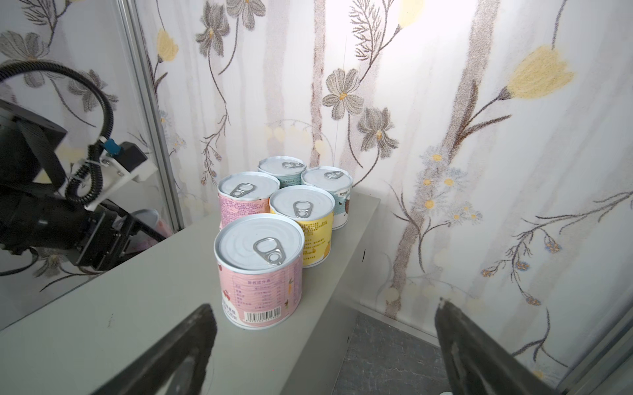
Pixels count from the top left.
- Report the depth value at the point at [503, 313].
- roughly 509 millimeters
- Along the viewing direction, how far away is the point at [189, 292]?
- roughly 214 millimeters
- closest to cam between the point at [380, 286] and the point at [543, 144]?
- the point at [543, 144]
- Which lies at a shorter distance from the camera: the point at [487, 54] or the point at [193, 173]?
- the point at [487, 54]
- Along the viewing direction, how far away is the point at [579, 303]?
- roughly 443 millimeters
